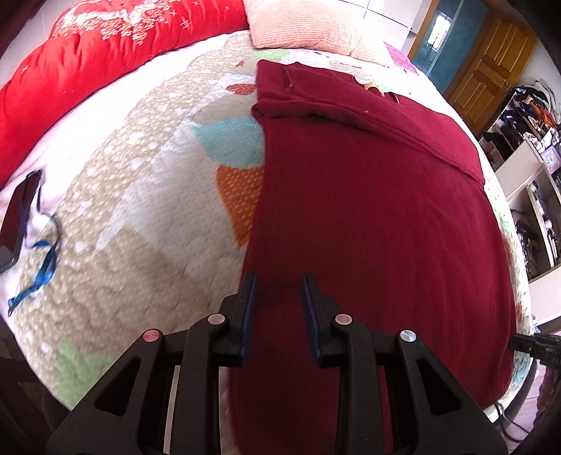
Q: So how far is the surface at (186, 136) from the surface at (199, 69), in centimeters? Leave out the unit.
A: 19.9
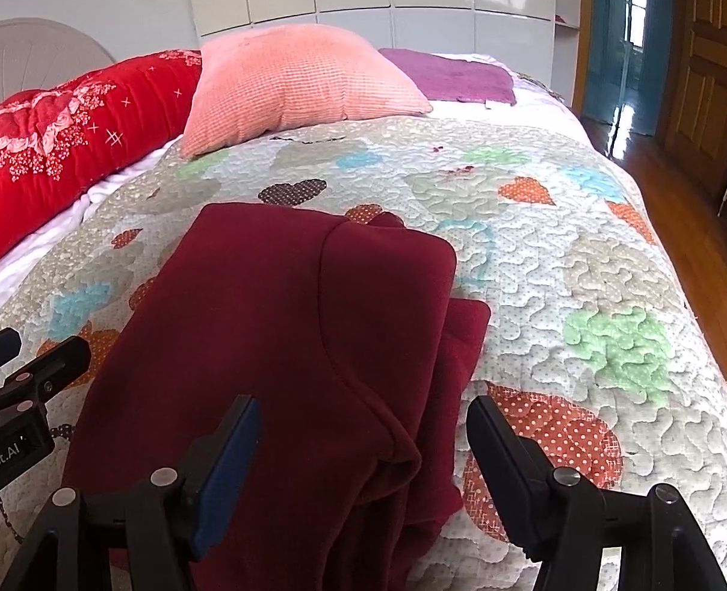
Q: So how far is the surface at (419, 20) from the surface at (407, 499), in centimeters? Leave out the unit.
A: 212.1
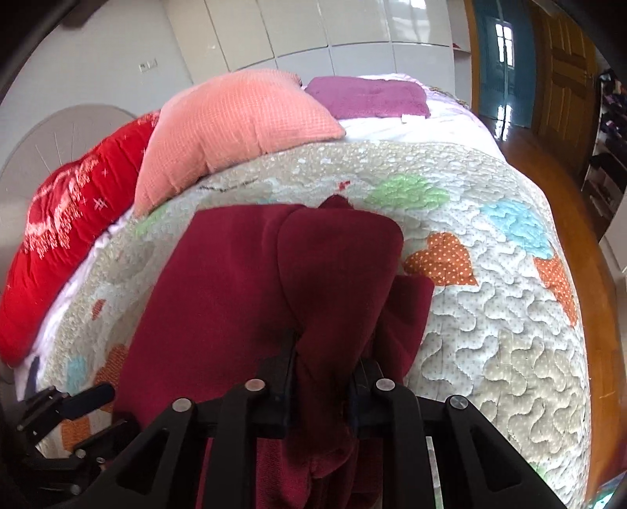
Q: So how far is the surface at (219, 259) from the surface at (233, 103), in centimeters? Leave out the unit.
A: 32.6
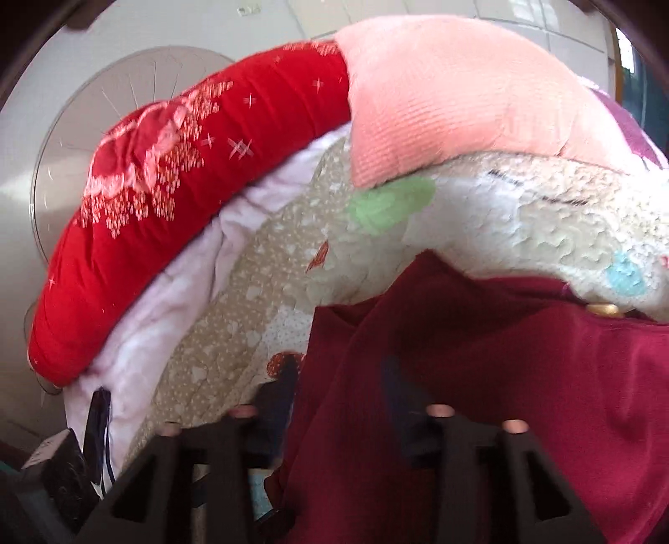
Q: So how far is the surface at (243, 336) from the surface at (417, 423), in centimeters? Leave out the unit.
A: 17.7
